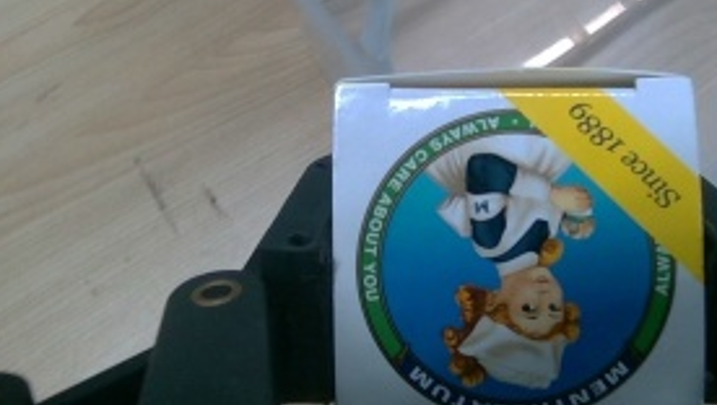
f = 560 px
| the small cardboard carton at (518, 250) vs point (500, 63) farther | point (500, 63) |
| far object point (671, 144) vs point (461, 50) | point (461, 50) |
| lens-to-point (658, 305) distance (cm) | 7.2 |
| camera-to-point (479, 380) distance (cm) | 7.6 |
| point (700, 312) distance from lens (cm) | 7.1 |
